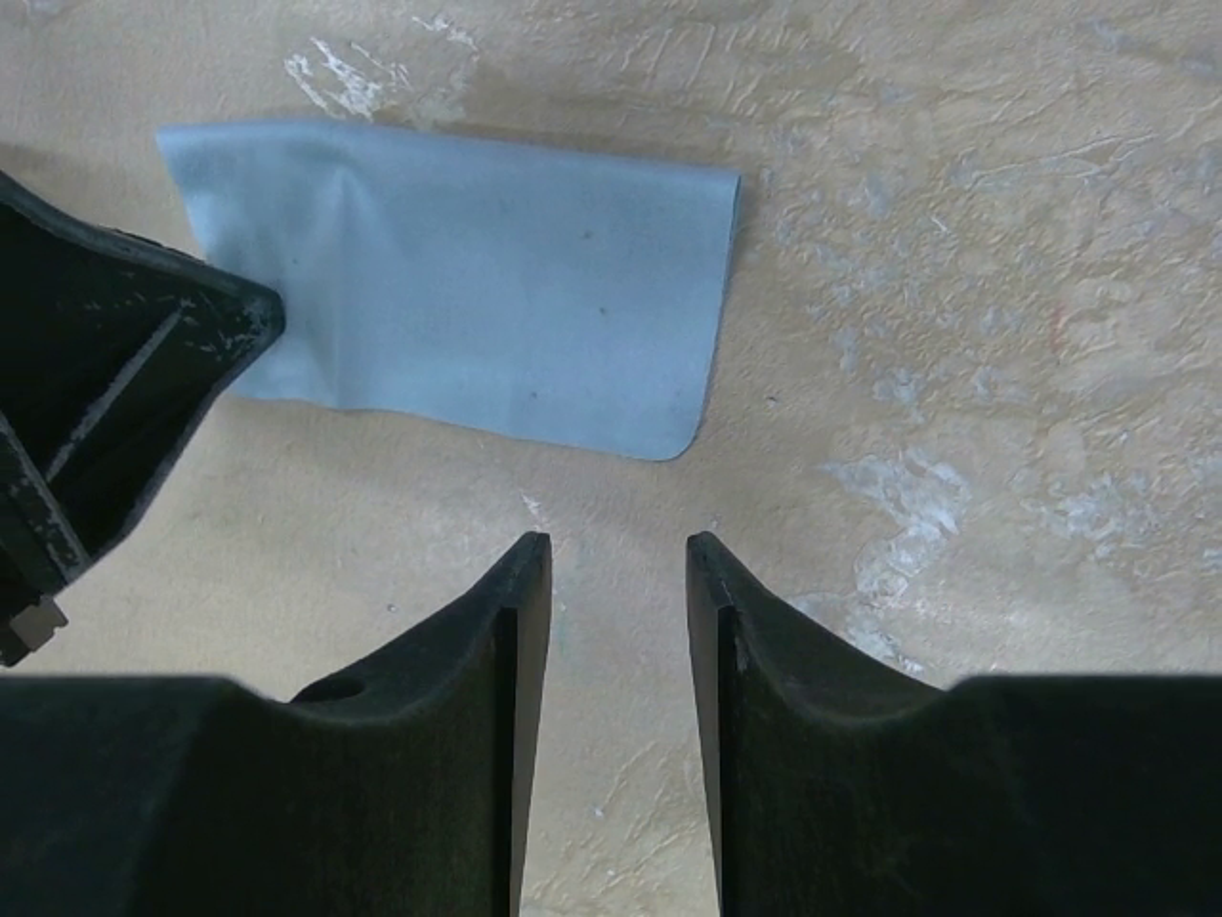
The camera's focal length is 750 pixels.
How far from the camera would you say the light blue cloth is? Report lengths in cm. 17 cm
Can you tell whether the light blue cloth is broader than 10 cm? No
